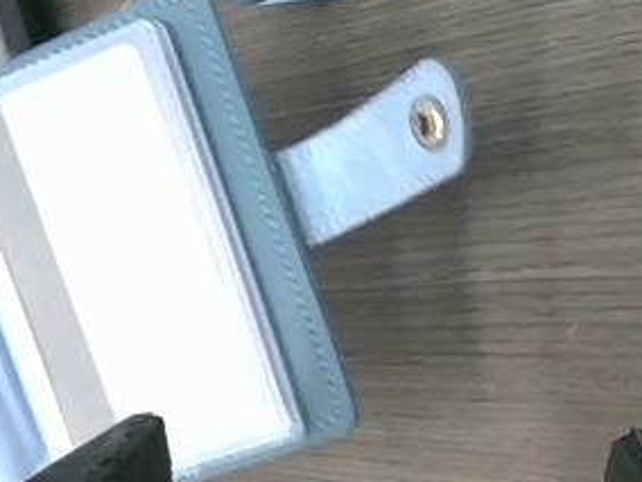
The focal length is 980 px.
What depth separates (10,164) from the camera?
22.8 centimetres

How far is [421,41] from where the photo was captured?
0.274m

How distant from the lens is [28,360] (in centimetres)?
23.0

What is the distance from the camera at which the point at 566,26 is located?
0.244 metres

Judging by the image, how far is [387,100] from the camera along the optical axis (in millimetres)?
197

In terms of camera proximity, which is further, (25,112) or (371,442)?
(371,442)

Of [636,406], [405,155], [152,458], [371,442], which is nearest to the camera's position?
[152,458]

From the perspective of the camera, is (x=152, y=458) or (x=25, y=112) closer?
(x=152, y=458)

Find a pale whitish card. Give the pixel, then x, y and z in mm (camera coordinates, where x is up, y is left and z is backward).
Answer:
[120,247], at (-2, 43, -220)

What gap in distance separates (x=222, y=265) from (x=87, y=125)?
0.044 metres

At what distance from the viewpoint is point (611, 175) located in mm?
231

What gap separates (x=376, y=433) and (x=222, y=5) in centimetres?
15.0

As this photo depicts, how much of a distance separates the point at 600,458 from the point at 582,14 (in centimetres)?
10.8

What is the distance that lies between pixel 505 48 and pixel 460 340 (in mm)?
76

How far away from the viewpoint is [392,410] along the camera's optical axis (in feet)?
0.871

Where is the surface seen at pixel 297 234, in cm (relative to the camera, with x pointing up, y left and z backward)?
(0.1, 0.4, -20.8)

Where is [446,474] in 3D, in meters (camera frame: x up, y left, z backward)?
(-0.062, -0.033, -0.252)

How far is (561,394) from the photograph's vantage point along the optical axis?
0.763 ft
